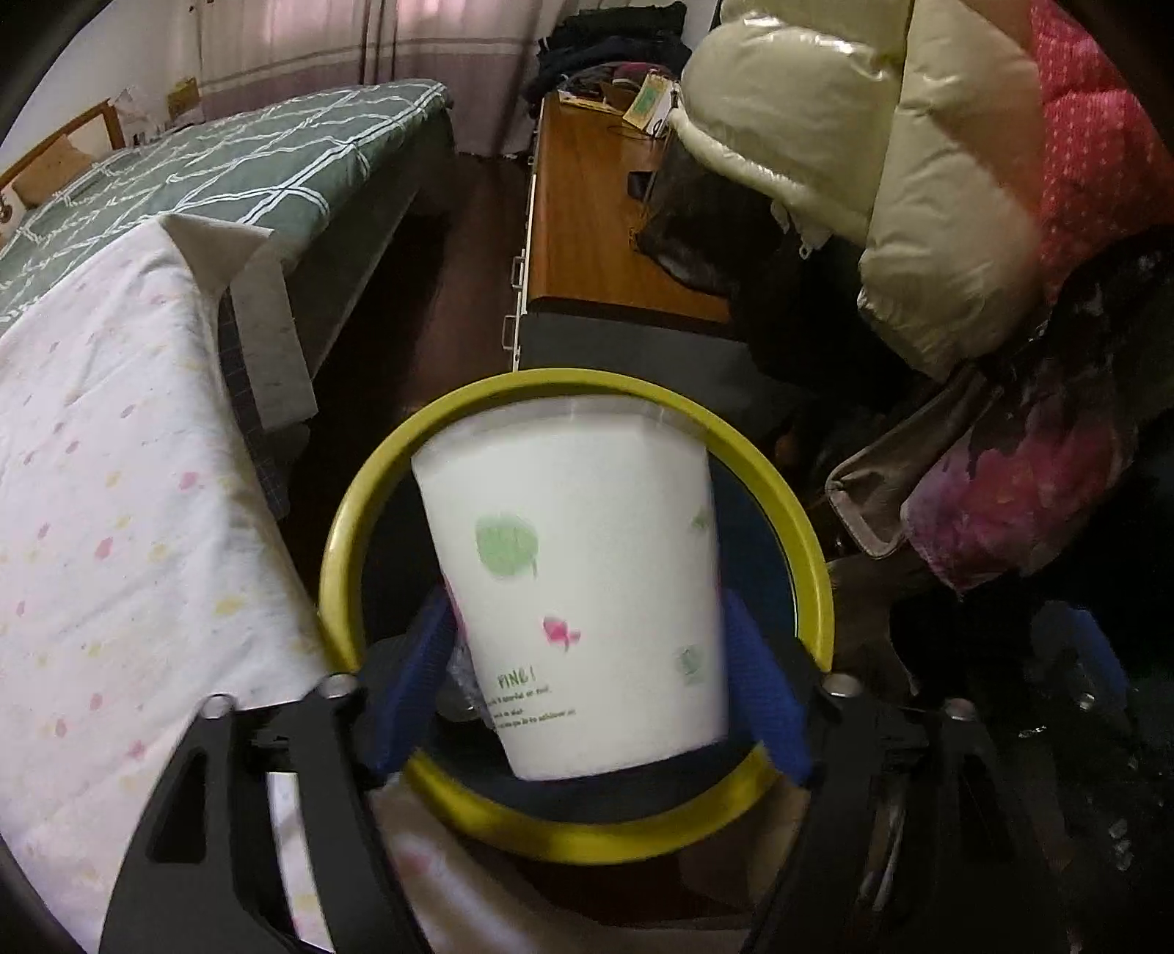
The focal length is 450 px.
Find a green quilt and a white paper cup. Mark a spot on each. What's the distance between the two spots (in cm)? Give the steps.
Green quilt: pixel (283, 166), depth ≈ 64.4 cm
White paper cup: pixel (569, 511), depth ≈ 9.2 cm
Difference in the image plane ≈ 96.4 cm
Depth difference = 64.4 − 9.2 = 55.2 cm
Straight-line distance = √(difference in the image plane² + depth difference²) = √(96.4² + 55.2²) = 111.1 cm
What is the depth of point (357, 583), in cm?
16.9
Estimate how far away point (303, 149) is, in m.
0.709
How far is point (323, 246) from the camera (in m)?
0.727
